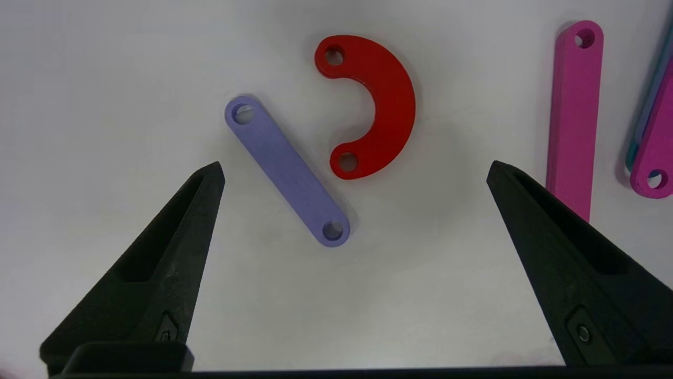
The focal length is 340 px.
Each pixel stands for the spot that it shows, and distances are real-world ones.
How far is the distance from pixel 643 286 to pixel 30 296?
25.5 centimetres

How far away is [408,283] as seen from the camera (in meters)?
0.175

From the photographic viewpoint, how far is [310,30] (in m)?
0.168

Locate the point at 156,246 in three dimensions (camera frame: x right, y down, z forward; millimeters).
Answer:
(-43, 14, 83)

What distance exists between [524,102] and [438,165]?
2.07 inches

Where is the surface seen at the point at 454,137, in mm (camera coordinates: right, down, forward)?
(61, -25, 169)

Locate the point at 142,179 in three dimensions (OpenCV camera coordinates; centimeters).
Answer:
(-9.9, -0.4, 17.5)

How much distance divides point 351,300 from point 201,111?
124 millimetres

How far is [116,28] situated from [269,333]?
17.6 centimetres

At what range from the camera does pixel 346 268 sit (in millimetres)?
175

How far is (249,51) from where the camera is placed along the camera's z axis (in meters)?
0.169

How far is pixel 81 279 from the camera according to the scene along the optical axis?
0.588 ft

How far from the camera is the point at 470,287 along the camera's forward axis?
0.572ft

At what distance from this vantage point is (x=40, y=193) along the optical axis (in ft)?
0.581

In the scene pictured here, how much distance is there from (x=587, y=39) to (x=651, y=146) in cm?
5.8

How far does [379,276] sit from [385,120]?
0.260 ft

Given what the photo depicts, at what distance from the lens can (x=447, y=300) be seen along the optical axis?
0.175 metres

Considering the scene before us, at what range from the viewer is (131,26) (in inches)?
6.71
